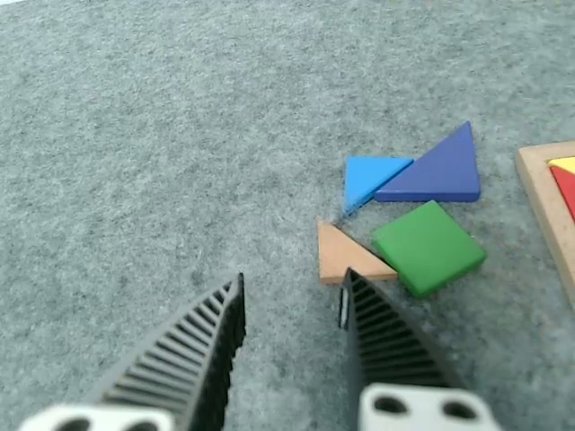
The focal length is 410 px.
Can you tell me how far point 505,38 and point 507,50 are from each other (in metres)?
0.010

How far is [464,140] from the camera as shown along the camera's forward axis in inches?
8.00

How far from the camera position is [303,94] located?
0.765 ft

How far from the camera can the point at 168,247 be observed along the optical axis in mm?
186

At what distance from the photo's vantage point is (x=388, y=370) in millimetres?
94

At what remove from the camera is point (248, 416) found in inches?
6.00

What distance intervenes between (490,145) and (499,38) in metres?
0.079

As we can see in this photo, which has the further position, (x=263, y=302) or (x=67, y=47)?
(x=67, y=47)

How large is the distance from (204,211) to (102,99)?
107mm

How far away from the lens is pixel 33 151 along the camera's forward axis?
0.754 feet

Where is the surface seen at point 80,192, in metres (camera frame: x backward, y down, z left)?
(-0.207, -0.009, 0.100)

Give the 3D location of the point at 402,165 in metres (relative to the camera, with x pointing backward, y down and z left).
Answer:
(-0.198, -0.022, -0.061)

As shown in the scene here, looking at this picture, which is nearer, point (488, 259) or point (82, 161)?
point (488, 259)

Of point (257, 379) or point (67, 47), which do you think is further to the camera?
point (67, 47)

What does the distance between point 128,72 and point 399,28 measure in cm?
16.9

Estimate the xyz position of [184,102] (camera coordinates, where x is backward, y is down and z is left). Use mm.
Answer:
(-227, -60, 52)

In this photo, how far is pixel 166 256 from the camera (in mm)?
184

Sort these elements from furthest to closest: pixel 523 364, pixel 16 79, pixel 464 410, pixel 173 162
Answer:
1. pixel 16 79
2. pixel 173 162
3. pixel 523 364
4. pixel 464 410

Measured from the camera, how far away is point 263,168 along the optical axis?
20.7 cm

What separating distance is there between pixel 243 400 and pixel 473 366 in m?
0.088

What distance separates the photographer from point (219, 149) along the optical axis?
0.702 ft

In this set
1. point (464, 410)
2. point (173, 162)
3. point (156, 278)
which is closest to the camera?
point (464, 410)
